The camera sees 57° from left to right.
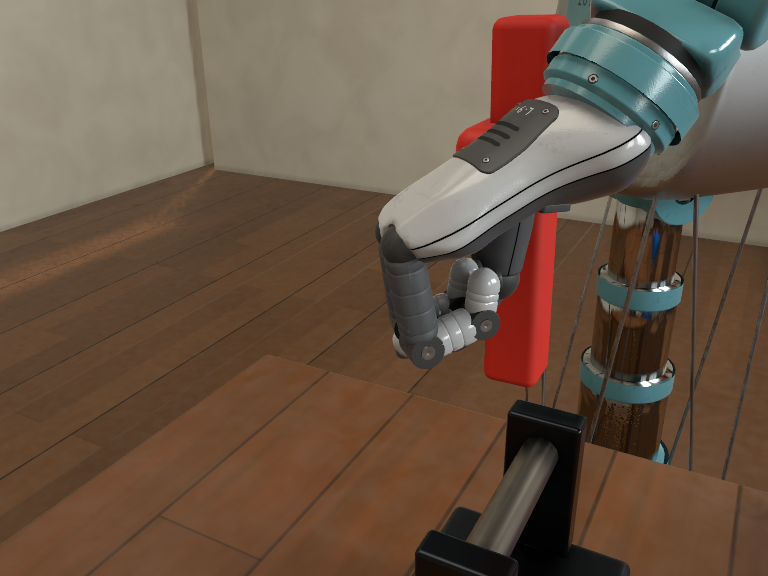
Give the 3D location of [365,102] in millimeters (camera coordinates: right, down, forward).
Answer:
(-119, -1189, 4544)

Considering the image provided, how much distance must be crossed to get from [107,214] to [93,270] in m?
0.950

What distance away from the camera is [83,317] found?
9.941 feet

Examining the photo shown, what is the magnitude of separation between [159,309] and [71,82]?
2028 millimetres

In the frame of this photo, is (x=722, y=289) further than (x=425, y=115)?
No

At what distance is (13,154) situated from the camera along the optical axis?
4.059m

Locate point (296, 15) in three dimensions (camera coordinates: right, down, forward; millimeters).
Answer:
(-562, -1751, 4555)

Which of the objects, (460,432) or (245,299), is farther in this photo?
(245,299)

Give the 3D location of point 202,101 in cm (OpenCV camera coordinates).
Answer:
(-136.3, -140.0, 532.2)

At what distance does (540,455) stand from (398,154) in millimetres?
4144

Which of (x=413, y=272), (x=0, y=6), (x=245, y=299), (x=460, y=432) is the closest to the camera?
(x=413, y=272)

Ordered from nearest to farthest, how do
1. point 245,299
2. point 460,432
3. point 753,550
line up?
point 753,550 < point 460,432 < point 245,299

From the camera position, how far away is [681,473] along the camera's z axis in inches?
32.90

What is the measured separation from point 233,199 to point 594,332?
12.421 ft

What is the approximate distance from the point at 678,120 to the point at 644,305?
0.825 meters

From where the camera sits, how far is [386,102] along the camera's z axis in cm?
447.3

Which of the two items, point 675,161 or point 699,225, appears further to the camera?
point 699,225

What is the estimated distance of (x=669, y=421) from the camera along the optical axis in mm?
2282

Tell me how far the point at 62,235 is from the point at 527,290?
4072mm

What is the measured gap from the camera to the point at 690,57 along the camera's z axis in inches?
10.67

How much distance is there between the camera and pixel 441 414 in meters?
0.953

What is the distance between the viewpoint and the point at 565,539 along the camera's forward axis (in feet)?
1.923

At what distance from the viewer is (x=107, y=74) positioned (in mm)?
4527
